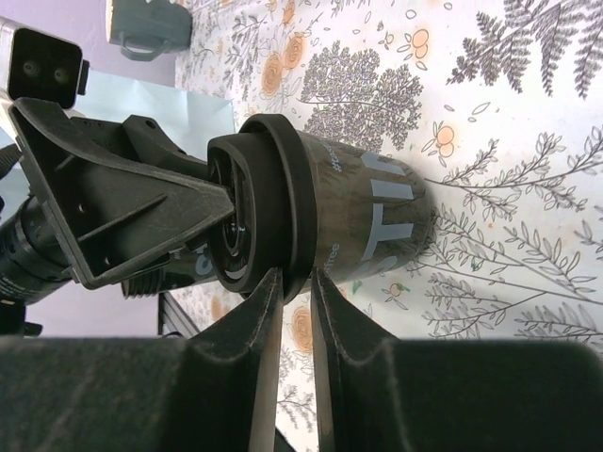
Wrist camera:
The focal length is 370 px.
The Euclidean distance from the gripper fingertips to the lid at [273, 188] is 3.7 centimetres.
